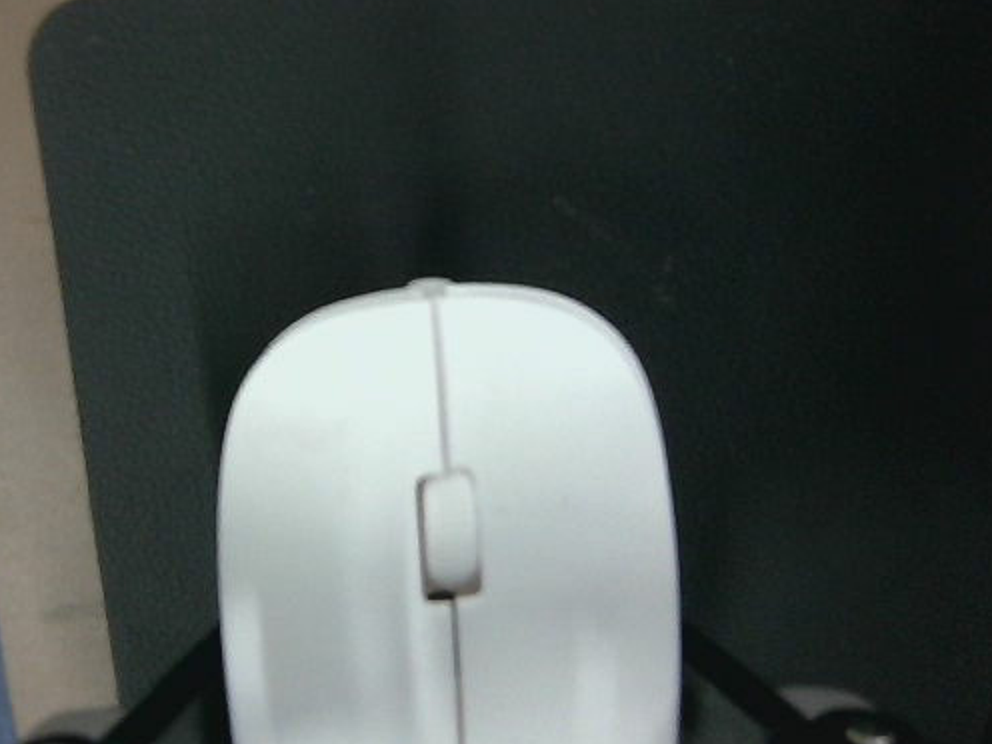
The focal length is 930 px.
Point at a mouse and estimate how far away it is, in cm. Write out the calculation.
Pixel: (451, 577)
Endpoints: (219, 523), (673, 523)
Span in the image = 673 - 219 = 454 px
True span ~ 5.8 cm
Distance from the camera = focal length * true span / span in the image = 930 * 5.8 / 454 = 11.9 cm
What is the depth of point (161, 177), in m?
0.153
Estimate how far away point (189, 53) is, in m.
0.149
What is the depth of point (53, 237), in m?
0.155
